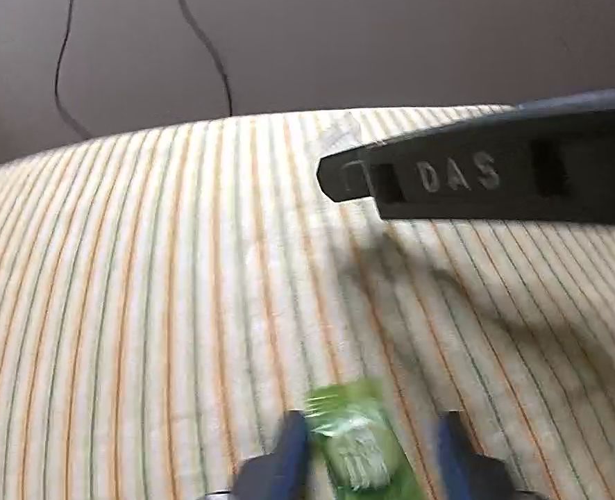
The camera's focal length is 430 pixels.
(1) Which is more close to camera, the spot at (x=384, y=253) or the spot at (x=402, y=336)?
Solution: The spot at (x=402, y=336)
(2) How far off is the spot at (x=384, y=235) from whoever took this picture?
Solution: 192 mm
(3) Compute the depth of the spot at (x=134, y=484) in camera coordinates.
Solution: 114 mm
(4) Compute the depth of the spot at (x=609, y=423) in camera coordinates.
Solution: 121 mm
(5) From where this photo was taken, how far away is the spot at (x=591, y=437)?
Solution: 118 mm
